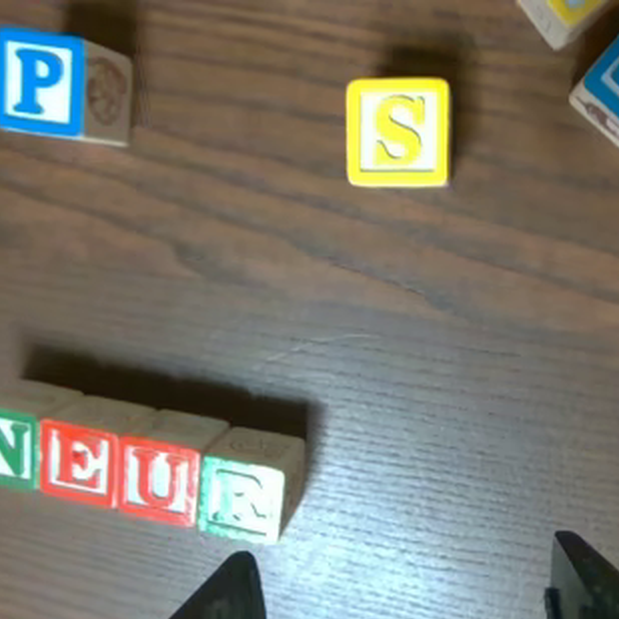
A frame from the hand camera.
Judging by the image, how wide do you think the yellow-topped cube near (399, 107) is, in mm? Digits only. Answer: 29
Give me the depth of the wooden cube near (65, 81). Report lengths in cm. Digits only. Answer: 20
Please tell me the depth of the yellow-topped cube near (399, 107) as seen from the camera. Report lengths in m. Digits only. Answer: 0.19
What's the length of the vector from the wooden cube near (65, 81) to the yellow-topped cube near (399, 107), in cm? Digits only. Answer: 11
